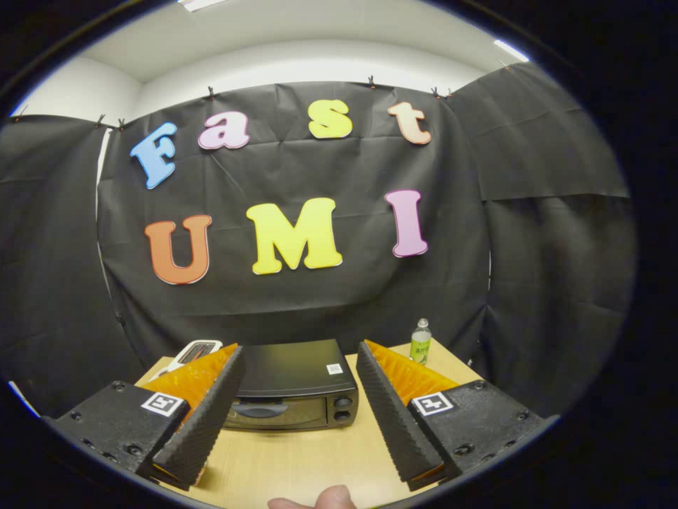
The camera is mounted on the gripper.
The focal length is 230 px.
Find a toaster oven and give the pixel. (295, 384)
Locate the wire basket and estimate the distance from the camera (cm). No wire basket in this image
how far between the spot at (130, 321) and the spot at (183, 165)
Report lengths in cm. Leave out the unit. 91.1
